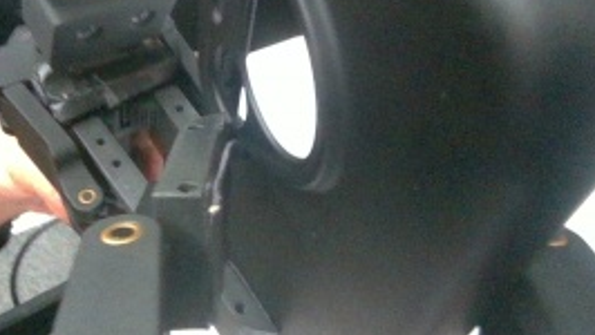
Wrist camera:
What's the straight distance from the surface at [95, 130] over to the surface at [79, 45]? Tell me briefly.
I get 1.2 in.
What's the straight distance from the surface at [90, 23] over to the surface at [39, 152]? Tell me briefly.
I get 1.9 in.
What's the straight distance from the surface at [77, 70] over to the surface at [142, 85]? Tell me briefly.
I get 1.0 in.
Please report the distance between the lens and the surface at [95, 130]. Tell me briefly.
It's 6.8 in away.
Compare the depth of the surface at [298, 81] and the surface at [39, 152]; which is closer to the camera? Tell me briefly.
The surface at [39, 152] is in front.
